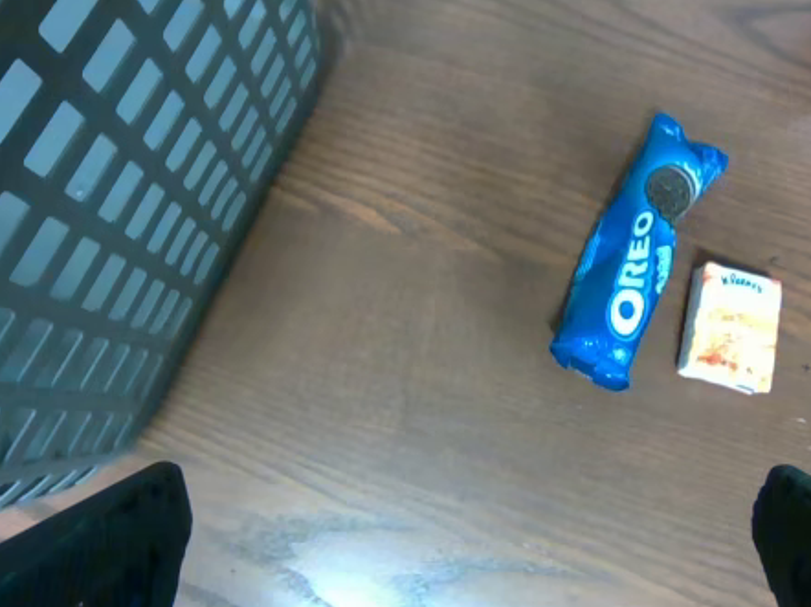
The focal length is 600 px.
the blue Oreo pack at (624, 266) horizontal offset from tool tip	right 0.101 m
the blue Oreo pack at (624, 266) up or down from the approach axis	down
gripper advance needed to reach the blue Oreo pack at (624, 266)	0.282 m
